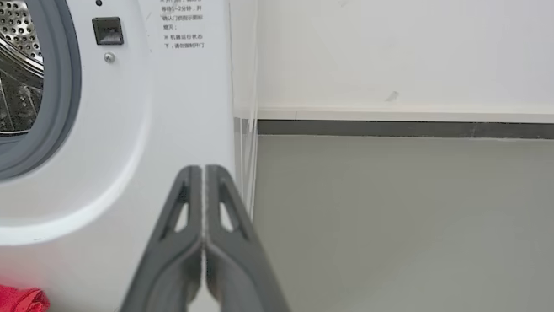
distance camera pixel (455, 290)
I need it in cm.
71.8 centimetres
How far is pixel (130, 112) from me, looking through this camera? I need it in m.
0.352 metres
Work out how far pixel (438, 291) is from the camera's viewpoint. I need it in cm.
71.4 centimetres
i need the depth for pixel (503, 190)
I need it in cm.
91.5 centimetres
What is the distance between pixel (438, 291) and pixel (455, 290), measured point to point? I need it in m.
0.027 metres
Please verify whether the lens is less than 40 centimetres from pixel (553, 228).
no
